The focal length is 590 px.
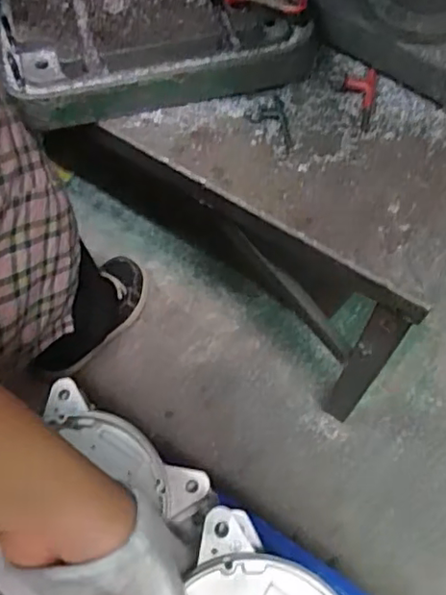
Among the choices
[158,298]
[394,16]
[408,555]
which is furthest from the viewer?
[158,298]

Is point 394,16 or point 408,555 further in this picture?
point 408,555

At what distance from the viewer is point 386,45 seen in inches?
23.64

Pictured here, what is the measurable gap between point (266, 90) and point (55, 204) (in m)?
0.26

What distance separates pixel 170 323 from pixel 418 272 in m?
0.56

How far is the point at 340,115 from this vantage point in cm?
60.7

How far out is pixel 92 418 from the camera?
0.47 metres

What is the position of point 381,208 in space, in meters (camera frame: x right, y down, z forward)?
(0.149, -0.086, 0.549)

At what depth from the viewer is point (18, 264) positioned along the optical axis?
0.61 metres

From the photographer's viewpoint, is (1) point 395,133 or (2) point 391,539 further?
(2) point 391,539

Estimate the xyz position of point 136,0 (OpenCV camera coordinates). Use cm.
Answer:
(-9.1, -31.9, 61.3)

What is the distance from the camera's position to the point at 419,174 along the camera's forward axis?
0.57 m

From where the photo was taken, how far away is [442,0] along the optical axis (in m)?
0.57

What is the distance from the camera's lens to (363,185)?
0.57 metres

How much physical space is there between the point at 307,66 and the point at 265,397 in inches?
20.51

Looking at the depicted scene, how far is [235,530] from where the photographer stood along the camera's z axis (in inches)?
15.47

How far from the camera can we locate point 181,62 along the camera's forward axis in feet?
1.96

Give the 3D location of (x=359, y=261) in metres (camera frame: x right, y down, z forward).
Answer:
(0.121, -0.033, 0.524)

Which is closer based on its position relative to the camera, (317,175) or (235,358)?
(317,175)

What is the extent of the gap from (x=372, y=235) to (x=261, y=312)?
0.49 metres

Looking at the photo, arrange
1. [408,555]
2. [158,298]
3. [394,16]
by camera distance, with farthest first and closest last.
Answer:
[158,298], [408,555], [394,16]

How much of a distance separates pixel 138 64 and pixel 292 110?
6.51 inches

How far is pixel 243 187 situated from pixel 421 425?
0.55m
